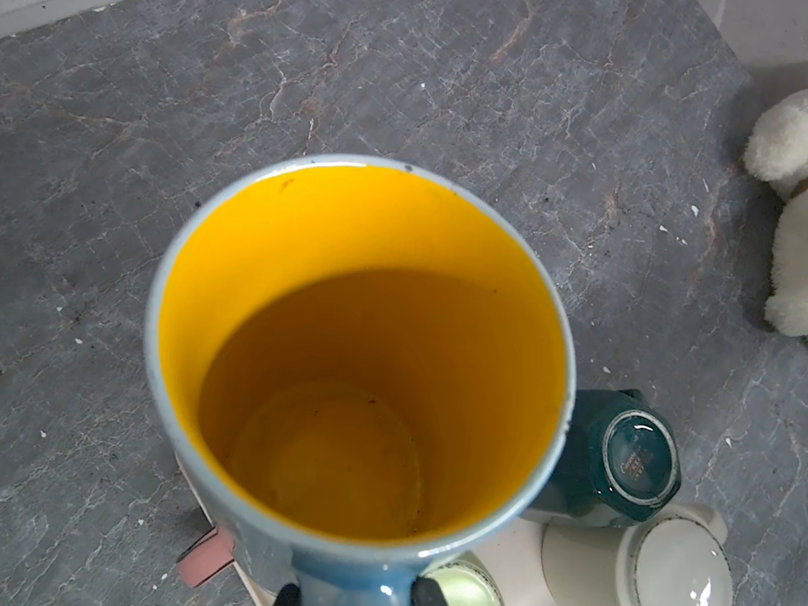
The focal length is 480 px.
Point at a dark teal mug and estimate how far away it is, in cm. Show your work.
Position in the image: (618, 475)
Edges: (590, 526), (644, 403)
Apparent size = √((644 − 590)² + (526 − 403)²) = 134 px
True size ≈ 7.1 cm
Depth = focal length × true size ÷ apparent size = 480 × 7.1 ÷ 134 = 25.4 cm
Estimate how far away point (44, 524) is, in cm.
28.6
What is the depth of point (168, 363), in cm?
8.4
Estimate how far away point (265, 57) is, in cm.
39.0
